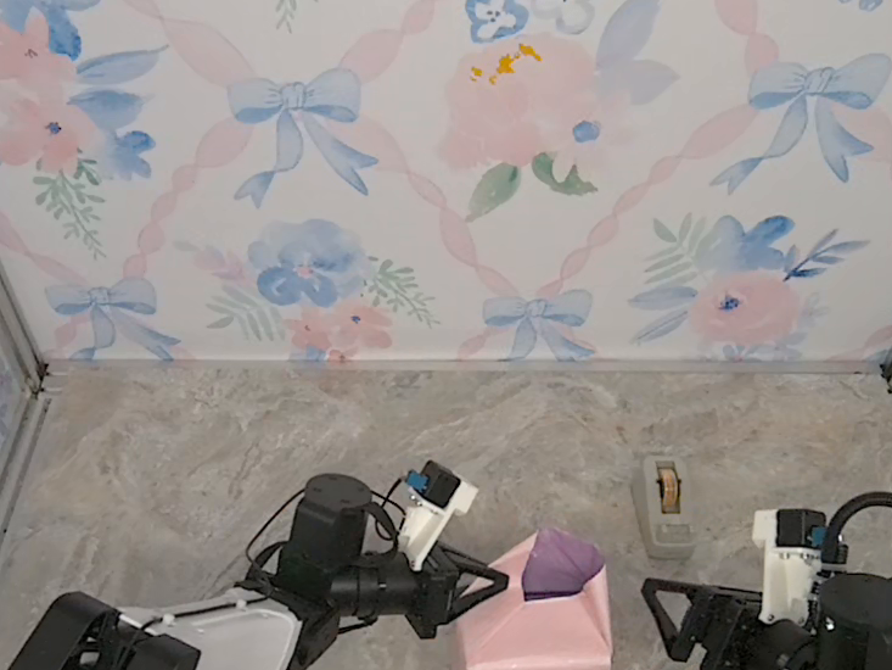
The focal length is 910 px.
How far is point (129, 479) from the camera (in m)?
1.127
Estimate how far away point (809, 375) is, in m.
1.251
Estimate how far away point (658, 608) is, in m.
0.766
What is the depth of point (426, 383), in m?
1.238
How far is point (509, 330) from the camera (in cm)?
124.8
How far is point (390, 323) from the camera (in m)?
1.236
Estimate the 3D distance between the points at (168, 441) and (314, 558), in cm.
48.7
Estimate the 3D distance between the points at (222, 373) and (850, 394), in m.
0.854
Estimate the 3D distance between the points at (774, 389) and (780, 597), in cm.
58.3
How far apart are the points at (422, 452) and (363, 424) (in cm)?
9.2
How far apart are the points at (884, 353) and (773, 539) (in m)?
0.711
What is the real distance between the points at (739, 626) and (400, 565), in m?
0.287
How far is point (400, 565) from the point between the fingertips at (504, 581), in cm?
11.9
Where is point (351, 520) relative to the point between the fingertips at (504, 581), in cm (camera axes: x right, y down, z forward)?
-13.9, -6.6, -12.2
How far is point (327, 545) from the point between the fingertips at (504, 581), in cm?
21.3
